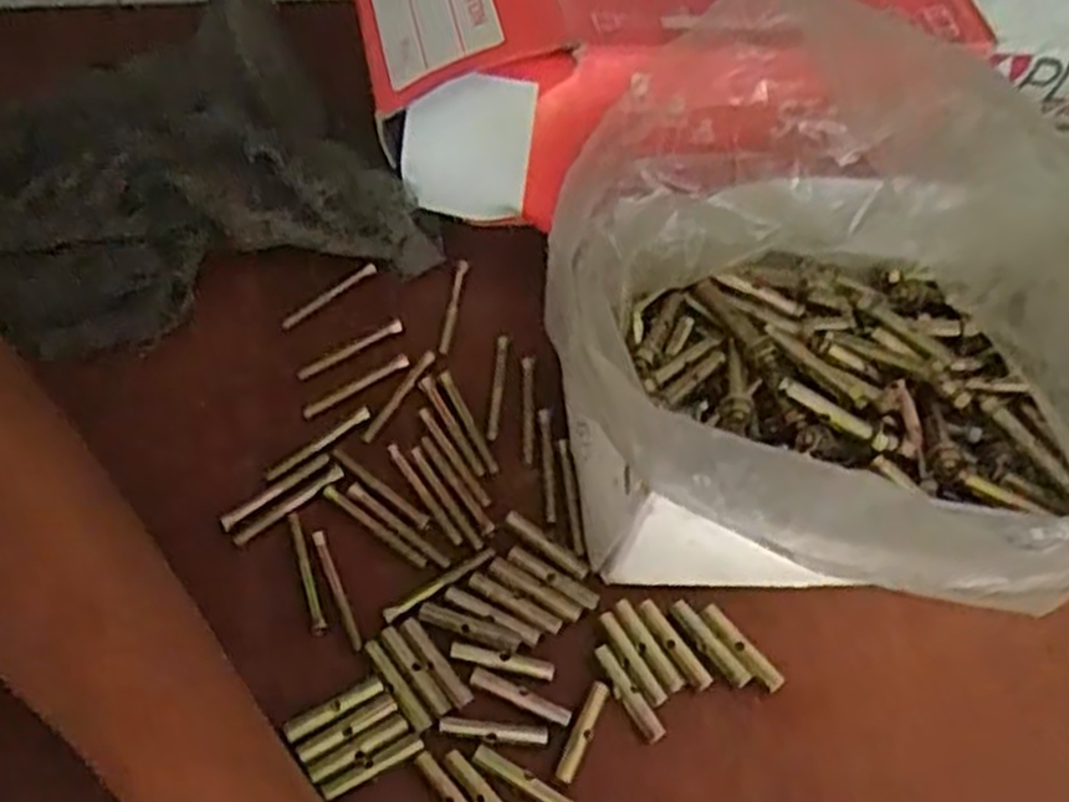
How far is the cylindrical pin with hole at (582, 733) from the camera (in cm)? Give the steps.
Endpoints: (603, 682), (561, 784)
Actual size ≈ 3.7 cm
Size in pixels = sqrt((603 - 561)^2 + (784 - 682)^2) = 110 px
Focal length ≈ 980 px
Distance from the camera = focal length * actual size / size in pixels = 980 * 3.7 / 110 = 33.0 cm
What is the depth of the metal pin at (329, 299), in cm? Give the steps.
Endpoints: (281, 328), (376, 265)
Actual size ≈ 4.7 cm
Size in pixels = sqrt((376 - 281)^2 + (328 - 265)^2) = 114 px
Distance from the camera = focal length * actual size / size in pixels = 980 * 4.7 / 114 = 40.4 cm
